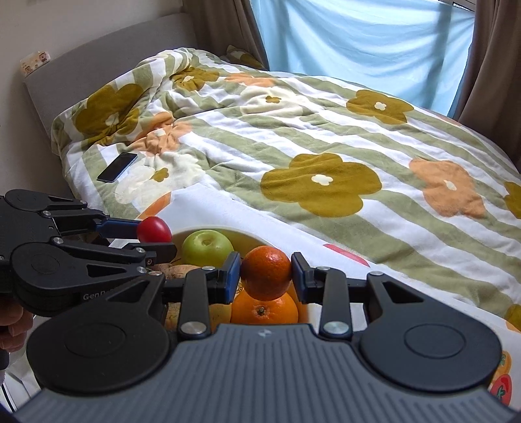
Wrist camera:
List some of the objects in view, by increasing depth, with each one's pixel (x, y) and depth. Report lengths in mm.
brown potato: [178, 271]; 176 mm
green apple: [202, 248]; 214 mm
yellow bowl: [242, 242]; 243 mm
floral striped duvet: [407, 189]; 568 mm
black smartphone: [115, 169]; 677 mm
gray headboard: [185, 28]; 1194 mm
brown curtain: [218, 24]; 1280 mm

